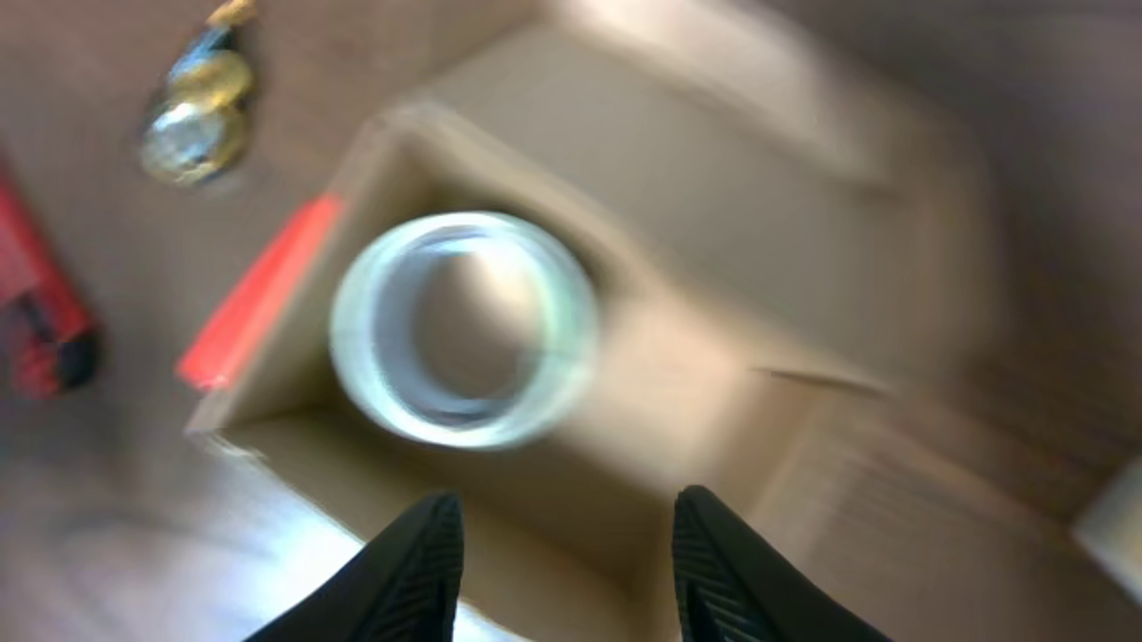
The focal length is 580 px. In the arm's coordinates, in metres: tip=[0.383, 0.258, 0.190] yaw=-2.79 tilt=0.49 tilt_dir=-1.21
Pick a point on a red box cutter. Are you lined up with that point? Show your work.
Red box cutter: at (45, 320)
Spot straight below the gripper: (571, 413)
Error right in the image ≈ -0.264 m
Error up in the image ≈ 0.046 m
Image right, in the arm's axes = (cos(yaw), sin(yaw)) = (cos(-2.79), sin(-2.79)) = (-0.939, -0.344)
Image up, in the arm's axes = (-sin(yaw), cos(yaw)) = (0.344, -0.939)
Move = error right × image right + error up × image up = -0.264 × (-0.939, -0.344) + 0.046 × (0.344, -0.939) = (0.264, 0.048) m
Goal = tip + move = (0.383, 0.258) + (0.264, 0.048) = (0.647, 0.306) m
Length of the move = √(0.264² + 0.048²) = 0.268 m
Lined up (within 0.02 m)? 0.268 ≥ 0.02, so no
